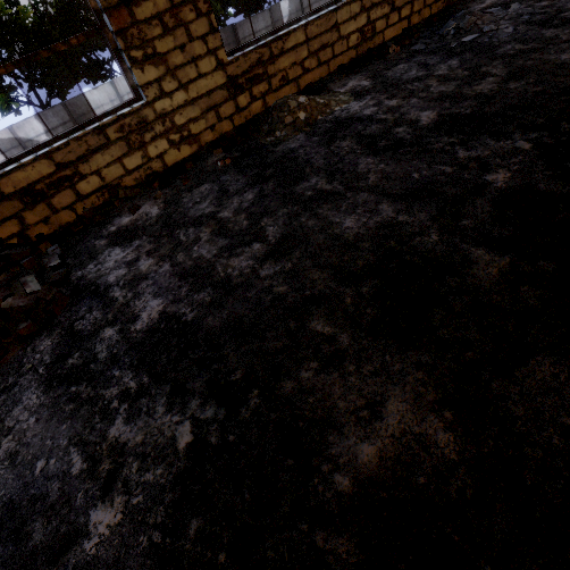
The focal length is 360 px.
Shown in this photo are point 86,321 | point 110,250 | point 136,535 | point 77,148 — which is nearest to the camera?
point 136,535

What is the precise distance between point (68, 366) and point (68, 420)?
62 cm

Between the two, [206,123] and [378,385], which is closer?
[378,385]

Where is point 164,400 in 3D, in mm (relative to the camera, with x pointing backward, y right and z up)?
(-2874, -970, -914)

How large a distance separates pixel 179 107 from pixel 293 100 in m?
1.90

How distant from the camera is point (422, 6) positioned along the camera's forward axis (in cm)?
825

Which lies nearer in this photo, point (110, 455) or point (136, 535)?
point (136, 535)

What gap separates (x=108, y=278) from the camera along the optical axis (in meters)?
4.24

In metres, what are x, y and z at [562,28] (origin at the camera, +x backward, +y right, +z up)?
(-6.09, 4.55, 4.22)

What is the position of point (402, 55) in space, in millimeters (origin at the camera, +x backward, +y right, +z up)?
(-7184, 2308, 4560)

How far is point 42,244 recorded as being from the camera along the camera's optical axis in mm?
5063

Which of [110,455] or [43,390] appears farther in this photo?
[43,390]

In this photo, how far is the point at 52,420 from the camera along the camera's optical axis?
118 inches

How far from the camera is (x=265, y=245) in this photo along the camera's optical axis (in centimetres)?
396

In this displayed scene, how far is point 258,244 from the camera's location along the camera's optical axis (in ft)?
13.1

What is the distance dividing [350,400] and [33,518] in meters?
2.32

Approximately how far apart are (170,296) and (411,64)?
6.23m

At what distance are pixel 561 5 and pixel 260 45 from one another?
18.7 feet

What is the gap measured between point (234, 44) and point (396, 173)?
78.8 feet

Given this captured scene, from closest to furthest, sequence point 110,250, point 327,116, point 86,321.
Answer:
point 86,321 < point 110,250 < point 327,116

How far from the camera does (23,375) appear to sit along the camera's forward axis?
344 centimetres

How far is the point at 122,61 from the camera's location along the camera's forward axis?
203 inches

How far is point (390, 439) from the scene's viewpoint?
2.30 metres
